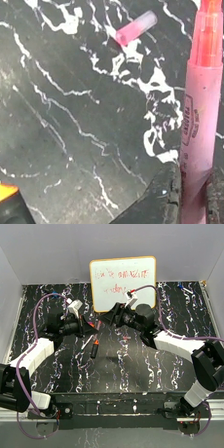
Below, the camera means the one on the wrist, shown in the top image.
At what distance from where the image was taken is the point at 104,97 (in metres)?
0.325

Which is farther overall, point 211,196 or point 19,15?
point 19,15

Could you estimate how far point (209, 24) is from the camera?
119 mm

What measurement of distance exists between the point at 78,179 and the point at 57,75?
74mm

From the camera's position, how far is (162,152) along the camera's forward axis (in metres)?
0.339

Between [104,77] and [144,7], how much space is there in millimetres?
79

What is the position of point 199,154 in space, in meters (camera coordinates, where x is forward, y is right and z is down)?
(0.131, 0.028, 0.013)

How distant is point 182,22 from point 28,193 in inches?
7.95

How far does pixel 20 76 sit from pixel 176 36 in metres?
0.145

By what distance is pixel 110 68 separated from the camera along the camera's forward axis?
33.3 cm

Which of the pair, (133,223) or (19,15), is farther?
(19,15)

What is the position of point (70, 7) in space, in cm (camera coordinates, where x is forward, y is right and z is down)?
(32.8, -2.9, -7.8)

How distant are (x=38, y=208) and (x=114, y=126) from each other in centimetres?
8.1

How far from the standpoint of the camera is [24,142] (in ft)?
0.950

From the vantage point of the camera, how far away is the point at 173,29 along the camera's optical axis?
373 millimetres

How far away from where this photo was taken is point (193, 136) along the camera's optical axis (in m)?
0.130

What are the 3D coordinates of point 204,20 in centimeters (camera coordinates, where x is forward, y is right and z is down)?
(11.9, 2.7, -2.6)

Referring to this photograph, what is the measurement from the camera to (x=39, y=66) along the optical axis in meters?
0.306

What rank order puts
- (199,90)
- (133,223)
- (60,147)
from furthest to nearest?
1. (60,147)
2. (199,90)
3. (133,223)

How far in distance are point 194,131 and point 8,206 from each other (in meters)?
0.162

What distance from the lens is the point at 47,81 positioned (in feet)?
1.006

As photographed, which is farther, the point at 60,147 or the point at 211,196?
the point at 60,147

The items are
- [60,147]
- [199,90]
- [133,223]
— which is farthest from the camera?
[60,147]
